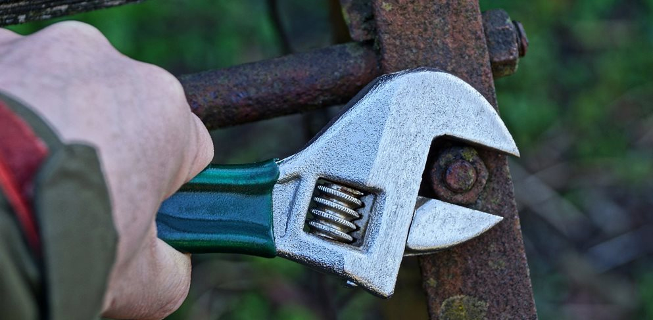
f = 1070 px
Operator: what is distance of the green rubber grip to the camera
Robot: ~36.4 cm
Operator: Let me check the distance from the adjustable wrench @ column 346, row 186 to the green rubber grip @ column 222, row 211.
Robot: ~4.3 cm
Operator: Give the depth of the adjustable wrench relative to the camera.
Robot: ~36.3 cm
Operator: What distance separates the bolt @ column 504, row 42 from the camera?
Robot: ~38.3 cm
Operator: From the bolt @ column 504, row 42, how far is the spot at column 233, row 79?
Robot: ~9.8 cm
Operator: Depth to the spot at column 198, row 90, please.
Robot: ~38.7 cm
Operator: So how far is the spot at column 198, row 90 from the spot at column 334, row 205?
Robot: ~6.9 cm
